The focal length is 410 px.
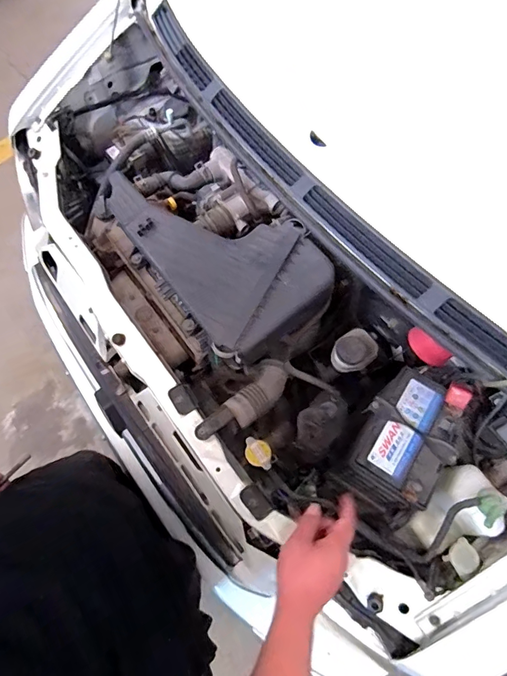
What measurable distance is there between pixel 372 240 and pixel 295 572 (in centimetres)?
49.9

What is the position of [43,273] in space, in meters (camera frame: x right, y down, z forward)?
(-0.540, -0.166, 1.051)

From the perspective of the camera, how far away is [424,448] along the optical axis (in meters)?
0.69

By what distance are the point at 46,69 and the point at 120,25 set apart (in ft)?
0.68

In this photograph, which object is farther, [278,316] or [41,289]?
[41,289]

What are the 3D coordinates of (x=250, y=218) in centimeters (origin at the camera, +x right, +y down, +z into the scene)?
(-0.7, -24.8, 86.2)

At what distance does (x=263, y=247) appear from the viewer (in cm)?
79.4

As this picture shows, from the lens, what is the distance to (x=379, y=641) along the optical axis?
2.208 feet

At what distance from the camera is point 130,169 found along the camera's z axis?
1091mm

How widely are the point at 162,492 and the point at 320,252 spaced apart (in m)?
0.63

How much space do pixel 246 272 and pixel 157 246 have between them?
204 mm

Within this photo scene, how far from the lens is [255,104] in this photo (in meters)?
1.30

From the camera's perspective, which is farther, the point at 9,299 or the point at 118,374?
the point at 9,299

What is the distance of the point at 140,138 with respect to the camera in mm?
981

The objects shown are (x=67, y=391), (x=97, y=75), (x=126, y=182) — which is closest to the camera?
(x=126, y=182)

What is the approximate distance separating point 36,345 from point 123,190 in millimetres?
1090

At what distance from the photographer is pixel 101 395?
0.96 meters

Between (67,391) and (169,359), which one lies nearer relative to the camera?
(169,359)

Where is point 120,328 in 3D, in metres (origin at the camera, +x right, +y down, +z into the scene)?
(-0.272, -0.019, 0.842)

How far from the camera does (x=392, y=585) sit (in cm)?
65.8

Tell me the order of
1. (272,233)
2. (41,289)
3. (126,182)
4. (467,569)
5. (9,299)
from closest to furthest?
(467,569), (272,233), (126,182), (41,289), (9,299)

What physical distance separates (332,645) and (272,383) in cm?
60.4

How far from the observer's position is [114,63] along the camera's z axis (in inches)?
40.39
